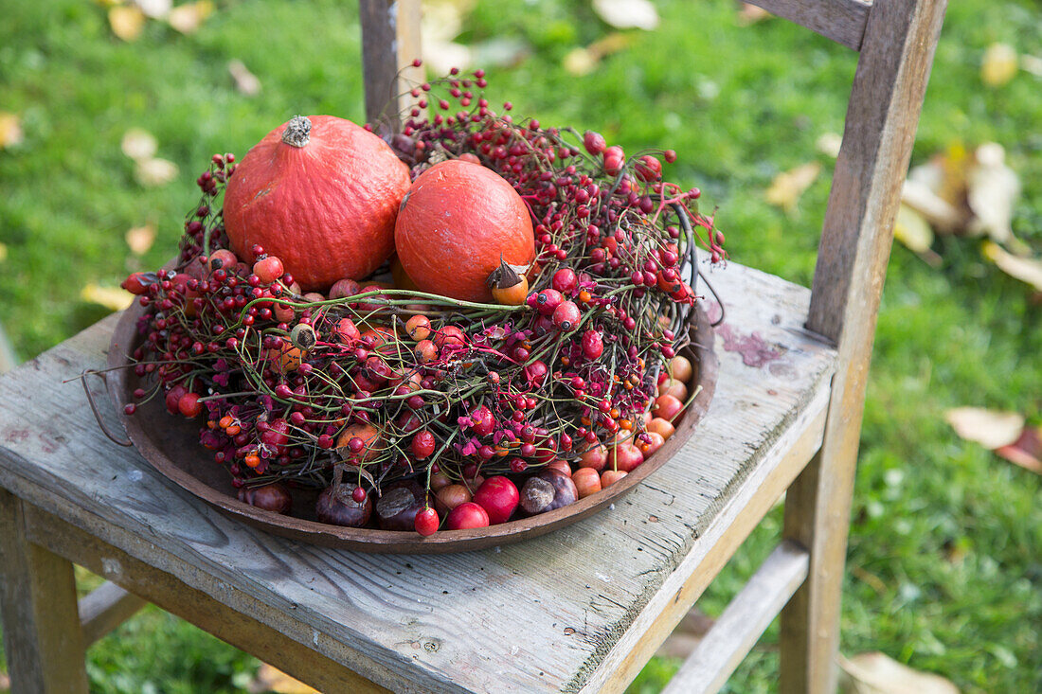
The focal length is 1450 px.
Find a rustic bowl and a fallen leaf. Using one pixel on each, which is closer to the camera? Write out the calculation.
Rustic bowl: at (220, 494), depth ≈ 78.3 cm
Fallen leaf: at (889, 677), depth ≈ 116.1 cm
Comparison: 78.3 < 116.1
Closer to the camera: rustic bowl
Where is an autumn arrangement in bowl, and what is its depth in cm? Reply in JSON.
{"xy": [422, 329], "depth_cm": 75.7}
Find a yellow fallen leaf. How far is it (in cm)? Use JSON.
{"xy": [986, 425], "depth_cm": 133.2}
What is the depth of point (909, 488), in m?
1.31
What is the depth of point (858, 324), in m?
0.94
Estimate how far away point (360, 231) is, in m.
0.81
